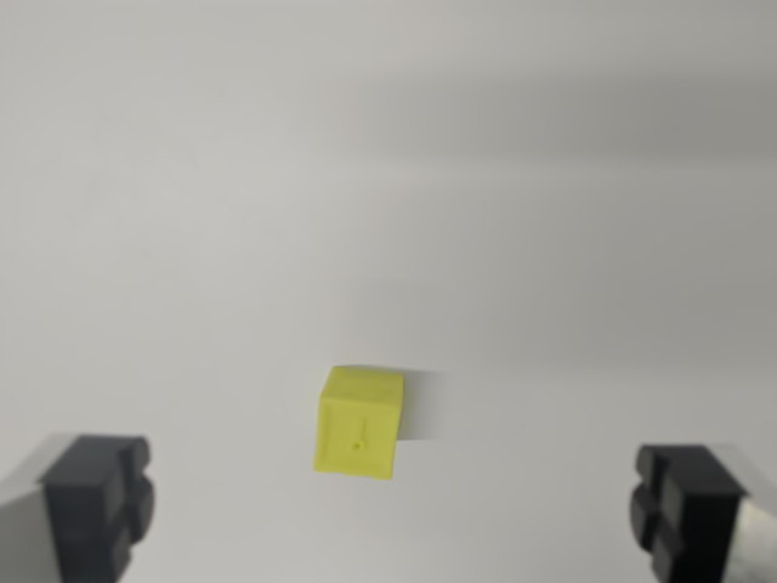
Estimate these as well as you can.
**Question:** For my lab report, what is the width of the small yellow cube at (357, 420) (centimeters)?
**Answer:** 5.5 centimeters.

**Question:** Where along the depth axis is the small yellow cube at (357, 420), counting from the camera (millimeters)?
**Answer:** 407 millimeters.

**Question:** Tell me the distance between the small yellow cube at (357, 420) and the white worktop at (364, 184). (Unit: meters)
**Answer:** 0.159 meters.

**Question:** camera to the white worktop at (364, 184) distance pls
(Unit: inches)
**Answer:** 16.4 inches.

